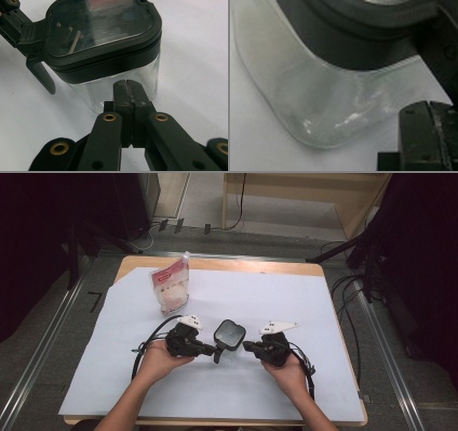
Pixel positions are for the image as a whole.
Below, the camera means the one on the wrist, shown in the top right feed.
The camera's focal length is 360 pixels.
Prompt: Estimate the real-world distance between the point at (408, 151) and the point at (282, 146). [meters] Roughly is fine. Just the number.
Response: 0.08

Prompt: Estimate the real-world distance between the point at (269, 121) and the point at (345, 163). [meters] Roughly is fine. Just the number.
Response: 0.04

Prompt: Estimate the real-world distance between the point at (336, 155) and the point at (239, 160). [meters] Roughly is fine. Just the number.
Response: 0.04

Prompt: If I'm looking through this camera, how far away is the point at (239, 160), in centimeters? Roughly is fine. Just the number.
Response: 15

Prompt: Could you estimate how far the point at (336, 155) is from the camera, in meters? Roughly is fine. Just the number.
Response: 0.15

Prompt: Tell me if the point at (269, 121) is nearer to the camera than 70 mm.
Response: no

